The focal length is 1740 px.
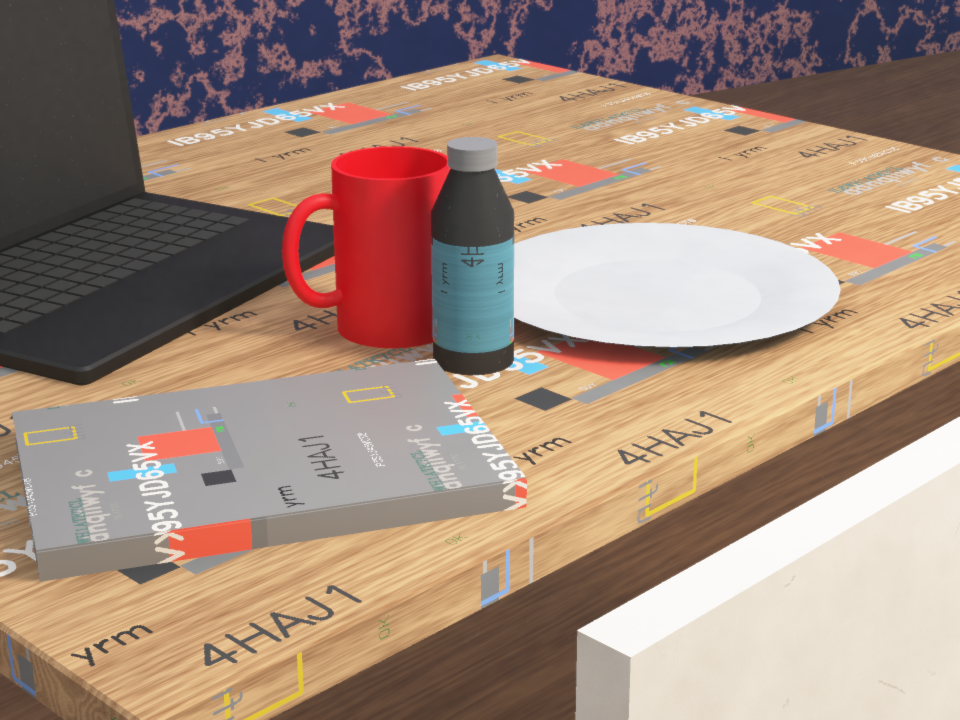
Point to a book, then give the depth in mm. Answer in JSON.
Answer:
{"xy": [255, 467], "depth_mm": 916}

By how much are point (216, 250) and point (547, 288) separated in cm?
24.4

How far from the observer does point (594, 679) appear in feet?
1.635

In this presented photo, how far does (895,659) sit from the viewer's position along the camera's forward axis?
23.74 inches

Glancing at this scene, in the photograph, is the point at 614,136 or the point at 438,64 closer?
the point at 614,136

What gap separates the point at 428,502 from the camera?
890 millimetres

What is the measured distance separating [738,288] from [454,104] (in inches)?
22.18

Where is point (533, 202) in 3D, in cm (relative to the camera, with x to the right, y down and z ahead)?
(4.3, -12.6, 139.6)

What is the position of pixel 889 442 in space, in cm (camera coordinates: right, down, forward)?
(62.1, 12.5, 264.3)

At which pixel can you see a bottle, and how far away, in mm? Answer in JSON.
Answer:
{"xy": [472, 263], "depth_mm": 1043}

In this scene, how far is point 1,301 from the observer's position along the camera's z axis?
115.7cm

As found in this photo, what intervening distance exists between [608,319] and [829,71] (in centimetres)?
390.5

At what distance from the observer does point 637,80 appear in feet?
14.824

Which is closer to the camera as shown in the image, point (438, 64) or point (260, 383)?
point (260, 383)

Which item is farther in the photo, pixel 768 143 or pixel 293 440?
pixel 768 143

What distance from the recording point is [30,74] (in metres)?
1.267

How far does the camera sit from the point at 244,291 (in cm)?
118.3

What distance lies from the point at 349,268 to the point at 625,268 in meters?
0.230

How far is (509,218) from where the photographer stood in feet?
3.432
